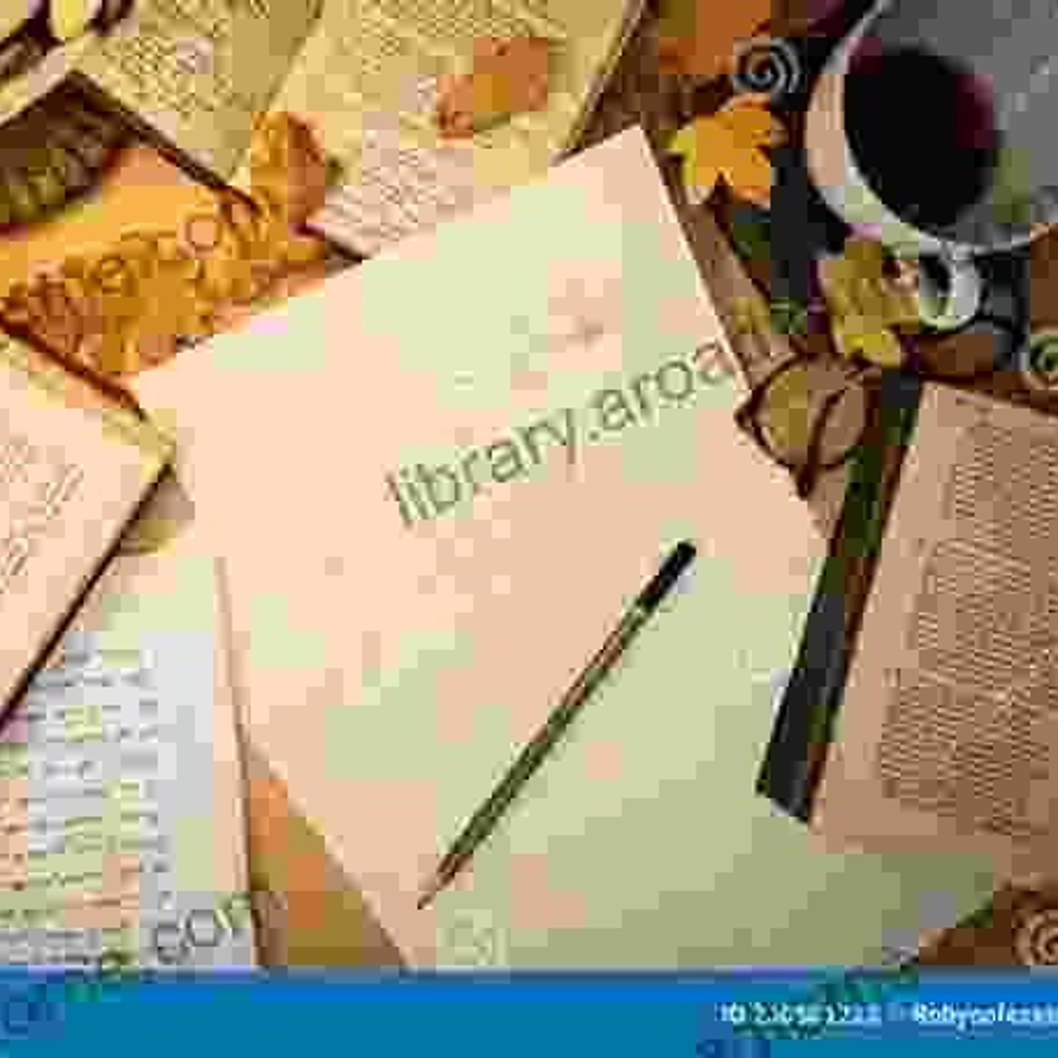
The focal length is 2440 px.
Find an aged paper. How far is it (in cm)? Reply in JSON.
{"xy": [511, 576], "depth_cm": 93.9}
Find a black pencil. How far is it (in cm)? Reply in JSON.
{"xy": [558, 722], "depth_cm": 93.4}
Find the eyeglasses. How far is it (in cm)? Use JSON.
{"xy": [848, 388], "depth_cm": 94.4}
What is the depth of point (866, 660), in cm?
94.5
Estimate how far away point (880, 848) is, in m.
0.94
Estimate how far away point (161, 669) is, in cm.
92.6
